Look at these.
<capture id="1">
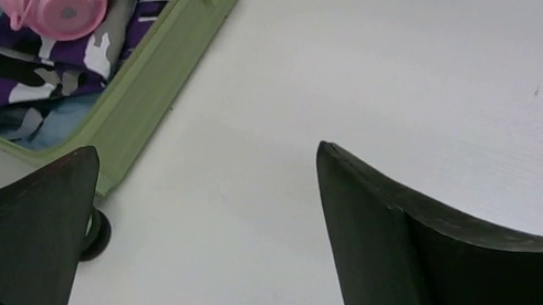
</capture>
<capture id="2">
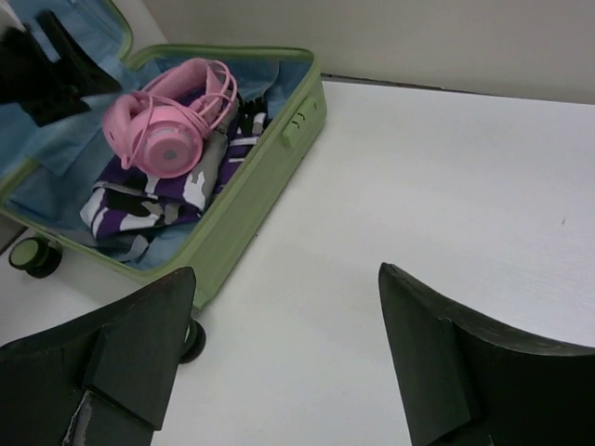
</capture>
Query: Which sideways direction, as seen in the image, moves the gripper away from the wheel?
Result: right
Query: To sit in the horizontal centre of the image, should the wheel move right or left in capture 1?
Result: right
